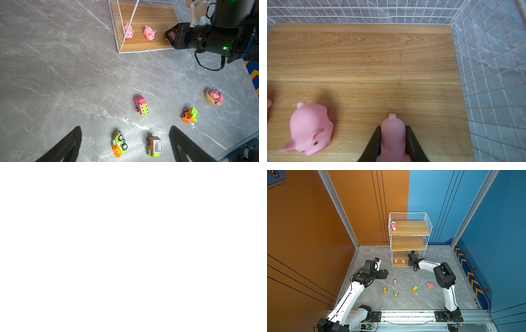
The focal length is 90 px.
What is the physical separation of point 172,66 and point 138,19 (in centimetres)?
21.4

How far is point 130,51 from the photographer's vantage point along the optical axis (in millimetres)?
319

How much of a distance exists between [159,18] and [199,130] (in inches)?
17.22

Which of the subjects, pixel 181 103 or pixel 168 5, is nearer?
pixel 181 103

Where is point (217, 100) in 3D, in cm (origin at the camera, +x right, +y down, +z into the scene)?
(34.5, 7.3, 34.5)

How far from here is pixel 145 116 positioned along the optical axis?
291mm

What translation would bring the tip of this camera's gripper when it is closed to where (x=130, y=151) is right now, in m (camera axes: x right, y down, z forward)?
(0.015, 0.140, 0.165)

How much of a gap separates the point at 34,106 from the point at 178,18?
2.018 feet

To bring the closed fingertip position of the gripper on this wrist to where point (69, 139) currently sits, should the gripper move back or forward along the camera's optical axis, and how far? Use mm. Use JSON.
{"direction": "back", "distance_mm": 20}

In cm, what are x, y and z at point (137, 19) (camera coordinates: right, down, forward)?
(4.2, -21.3, 34.6)

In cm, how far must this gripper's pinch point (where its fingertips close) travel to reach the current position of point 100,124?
18.5

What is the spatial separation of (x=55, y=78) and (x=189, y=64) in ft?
1.596

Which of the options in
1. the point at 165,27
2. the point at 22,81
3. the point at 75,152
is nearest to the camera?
the point at 75,152

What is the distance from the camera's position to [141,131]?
0.911 feet

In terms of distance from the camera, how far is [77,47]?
0.279m

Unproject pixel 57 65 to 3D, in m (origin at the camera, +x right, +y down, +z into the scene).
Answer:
(-0.192, -0.037, 0.254)

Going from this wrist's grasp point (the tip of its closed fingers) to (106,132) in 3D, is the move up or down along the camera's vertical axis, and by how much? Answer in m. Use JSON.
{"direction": "down", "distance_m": 0.086}

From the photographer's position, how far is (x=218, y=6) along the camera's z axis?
17.2cm

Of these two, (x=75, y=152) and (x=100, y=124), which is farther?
(x=100, y=124)

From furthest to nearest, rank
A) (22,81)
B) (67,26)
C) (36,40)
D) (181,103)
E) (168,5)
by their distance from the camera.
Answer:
(168,5)
(181,103)
(67,26)
(36,40)
(22,81)

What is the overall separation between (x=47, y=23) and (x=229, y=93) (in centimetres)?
75.1

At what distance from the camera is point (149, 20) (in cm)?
36.1

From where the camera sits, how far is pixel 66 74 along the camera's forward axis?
255mm

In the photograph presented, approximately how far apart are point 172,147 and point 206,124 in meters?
0.375

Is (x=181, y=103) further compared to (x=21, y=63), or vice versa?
(x=181, y=103)

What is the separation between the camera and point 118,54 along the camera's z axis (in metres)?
0.311

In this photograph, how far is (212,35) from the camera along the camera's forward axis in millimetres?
210
